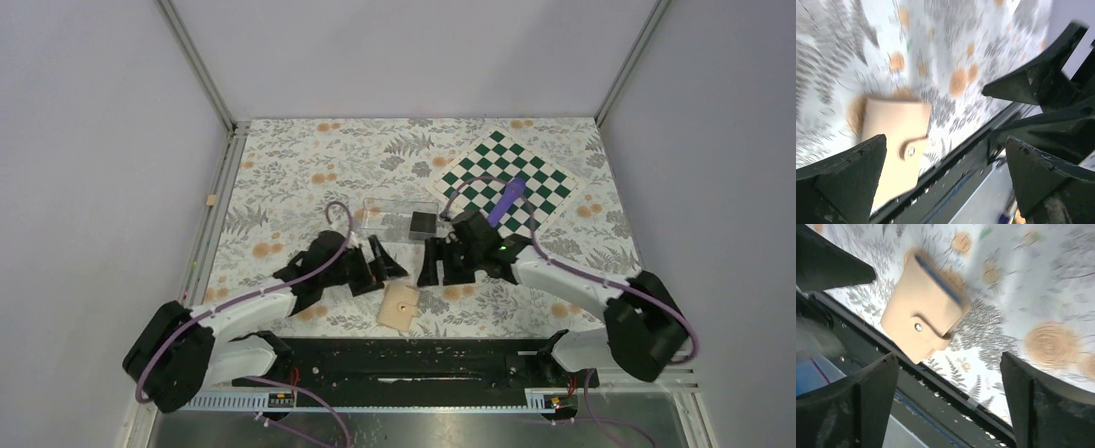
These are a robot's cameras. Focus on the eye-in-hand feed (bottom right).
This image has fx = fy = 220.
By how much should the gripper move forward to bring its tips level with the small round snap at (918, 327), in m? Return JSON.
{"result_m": 0.069}
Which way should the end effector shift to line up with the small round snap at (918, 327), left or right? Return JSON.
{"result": "left"}
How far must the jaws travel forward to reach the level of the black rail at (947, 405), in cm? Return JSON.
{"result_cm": 2.5}
